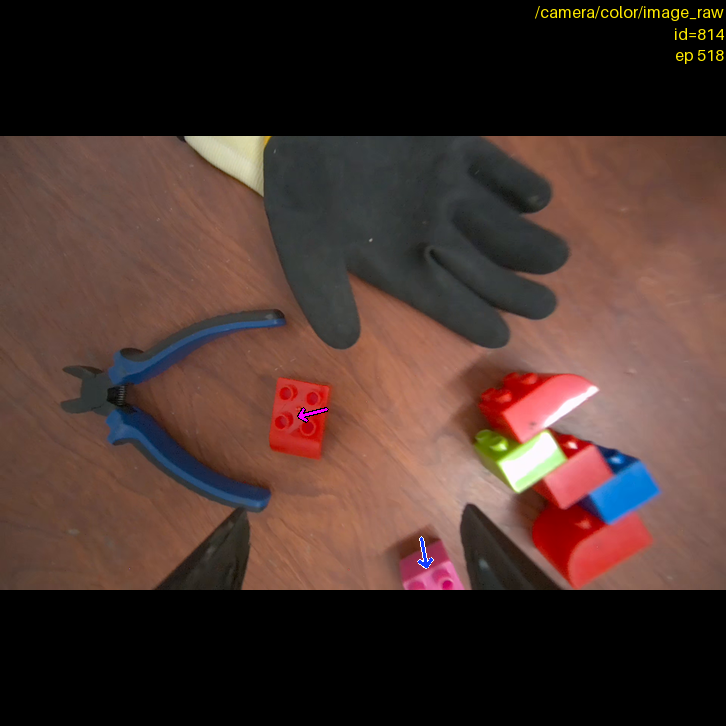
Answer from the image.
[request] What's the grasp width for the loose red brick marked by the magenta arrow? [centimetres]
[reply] 3.1 cm
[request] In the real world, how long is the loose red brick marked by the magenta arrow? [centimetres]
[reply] 4.4 cm
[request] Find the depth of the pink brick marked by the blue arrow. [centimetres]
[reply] 15.7 cm
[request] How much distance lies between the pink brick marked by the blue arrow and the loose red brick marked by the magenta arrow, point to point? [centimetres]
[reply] 11.7 cm
